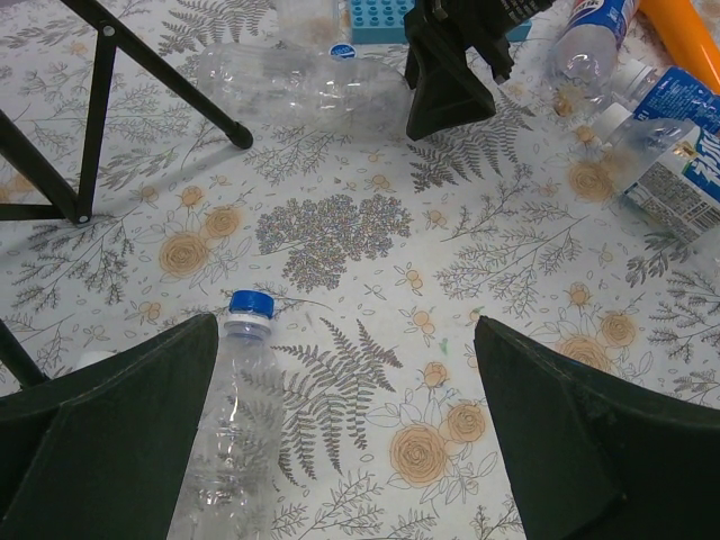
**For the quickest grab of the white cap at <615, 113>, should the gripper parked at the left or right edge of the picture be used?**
right

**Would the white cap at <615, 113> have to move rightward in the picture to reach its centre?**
no

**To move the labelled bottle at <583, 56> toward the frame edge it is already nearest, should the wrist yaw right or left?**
left

